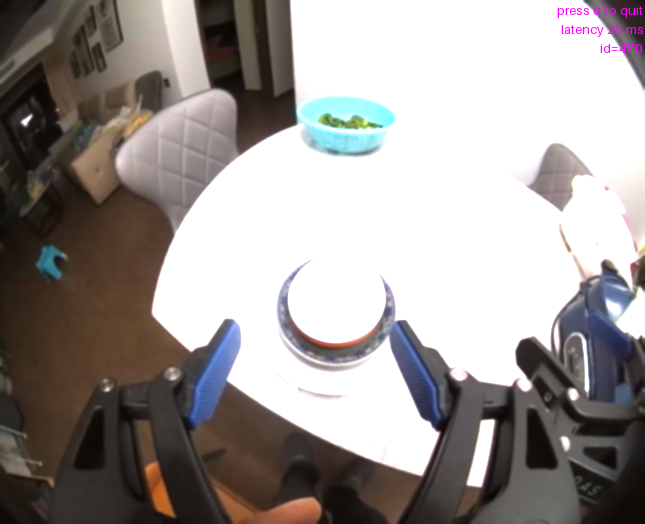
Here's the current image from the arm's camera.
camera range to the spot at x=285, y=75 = 92.6 in
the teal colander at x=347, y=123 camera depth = 24.6 in
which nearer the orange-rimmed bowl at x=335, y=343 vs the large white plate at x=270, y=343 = the orange-rimmed bowl
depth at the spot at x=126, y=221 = 60.5 in
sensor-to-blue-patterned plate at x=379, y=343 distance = 10.7 in
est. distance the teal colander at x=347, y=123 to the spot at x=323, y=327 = 22.7 in
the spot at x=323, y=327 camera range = 11.6 in
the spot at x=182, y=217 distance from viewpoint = 27.7 in
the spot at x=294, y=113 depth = 86.3 in
